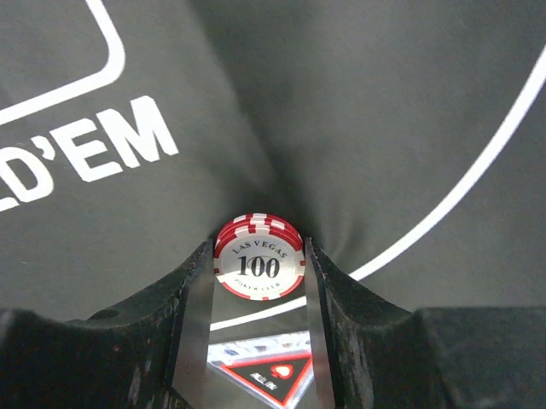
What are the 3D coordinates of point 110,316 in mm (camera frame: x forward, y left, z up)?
(73, 36, -24)

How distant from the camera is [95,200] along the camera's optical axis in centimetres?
13.9

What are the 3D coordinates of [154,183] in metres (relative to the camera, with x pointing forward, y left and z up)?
(0.136, 0.049, 0.009)

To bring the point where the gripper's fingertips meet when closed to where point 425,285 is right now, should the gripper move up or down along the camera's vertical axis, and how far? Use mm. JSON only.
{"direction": "down", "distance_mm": 19}

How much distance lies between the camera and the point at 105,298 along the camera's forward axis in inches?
6.56

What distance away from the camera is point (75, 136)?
12.6 centimetres

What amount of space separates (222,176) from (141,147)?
33 millimetres

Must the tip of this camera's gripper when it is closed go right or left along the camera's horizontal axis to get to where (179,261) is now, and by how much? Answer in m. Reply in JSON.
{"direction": "left", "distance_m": 0.038}

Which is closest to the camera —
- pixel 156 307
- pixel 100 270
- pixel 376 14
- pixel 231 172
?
pixel 156 307

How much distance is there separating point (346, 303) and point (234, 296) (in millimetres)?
94

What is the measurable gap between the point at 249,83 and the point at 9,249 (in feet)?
0.437

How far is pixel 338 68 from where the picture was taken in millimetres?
114

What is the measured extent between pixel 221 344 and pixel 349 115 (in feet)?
0.293

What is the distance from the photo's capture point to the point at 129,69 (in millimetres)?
114

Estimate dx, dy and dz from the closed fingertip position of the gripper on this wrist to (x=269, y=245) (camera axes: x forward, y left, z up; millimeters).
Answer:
(-14, -4, 4)

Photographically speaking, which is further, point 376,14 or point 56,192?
point 56,192

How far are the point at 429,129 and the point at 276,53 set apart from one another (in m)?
0.063

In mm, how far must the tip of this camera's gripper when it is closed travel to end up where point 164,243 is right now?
44

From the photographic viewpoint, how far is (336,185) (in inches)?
5.37

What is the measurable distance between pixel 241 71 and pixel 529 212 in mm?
135

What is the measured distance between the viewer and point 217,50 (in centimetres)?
11.1

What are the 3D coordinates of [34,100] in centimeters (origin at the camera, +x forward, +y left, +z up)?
(11.9, 8.6, 3.8)

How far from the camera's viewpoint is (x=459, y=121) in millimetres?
124

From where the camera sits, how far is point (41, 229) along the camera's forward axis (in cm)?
14.6

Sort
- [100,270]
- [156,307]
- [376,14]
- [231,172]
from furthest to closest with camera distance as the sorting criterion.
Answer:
[100,270], [231,172], [376,14], [156,307]

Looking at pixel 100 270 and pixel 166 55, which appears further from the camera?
pixel 100 270
